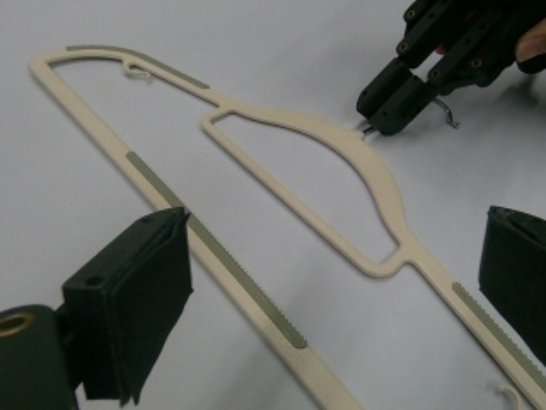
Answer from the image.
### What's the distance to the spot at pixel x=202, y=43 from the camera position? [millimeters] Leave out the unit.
310

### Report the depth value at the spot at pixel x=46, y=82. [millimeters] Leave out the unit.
266

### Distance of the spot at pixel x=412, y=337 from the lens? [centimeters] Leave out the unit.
15.6

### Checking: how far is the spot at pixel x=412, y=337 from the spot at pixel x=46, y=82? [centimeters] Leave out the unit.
28.2

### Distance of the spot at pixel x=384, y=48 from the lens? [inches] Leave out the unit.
12.3

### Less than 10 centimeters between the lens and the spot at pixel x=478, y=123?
no

